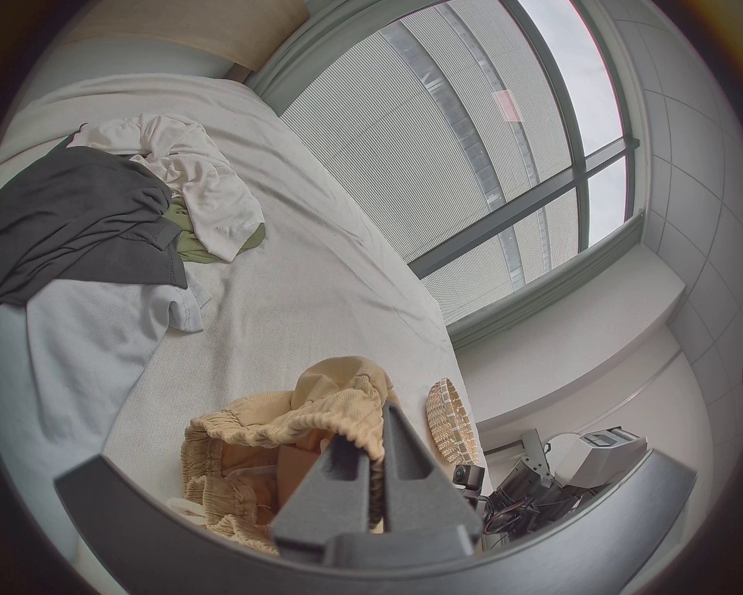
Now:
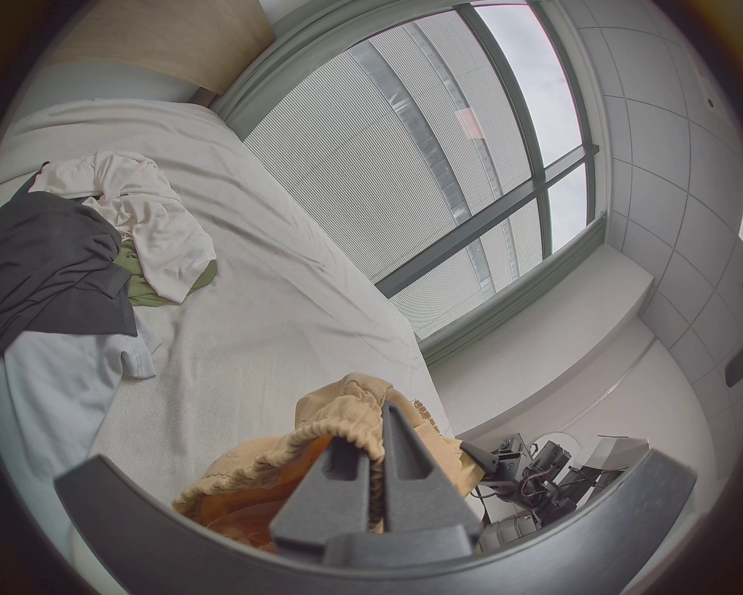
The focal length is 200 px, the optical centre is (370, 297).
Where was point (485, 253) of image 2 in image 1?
[517, 242]
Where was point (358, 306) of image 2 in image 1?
[392, 284]
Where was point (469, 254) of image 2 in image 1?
[501, 242]
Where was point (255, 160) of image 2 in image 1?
[291, 136]
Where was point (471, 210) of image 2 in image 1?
[506, 197]
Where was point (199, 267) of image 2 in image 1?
[250, 228]
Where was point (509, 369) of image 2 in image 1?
[532, 363]
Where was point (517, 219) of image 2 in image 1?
[553, 209]
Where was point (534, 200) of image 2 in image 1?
[573, 190]
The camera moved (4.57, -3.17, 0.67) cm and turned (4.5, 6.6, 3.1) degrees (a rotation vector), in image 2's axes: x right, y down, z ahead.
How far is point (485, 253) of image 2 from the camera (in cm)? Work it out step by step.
Same point in image 1: (517, 242)
Lens distortion: too large to triangulate
Estimated depth ~ 147.3 cm
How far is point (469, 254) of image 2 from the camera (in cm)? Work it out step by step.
Same point in image 1: (501, 242)
Lens distortion: too large to triangulate
Estimated depth ~ 145.1 cm
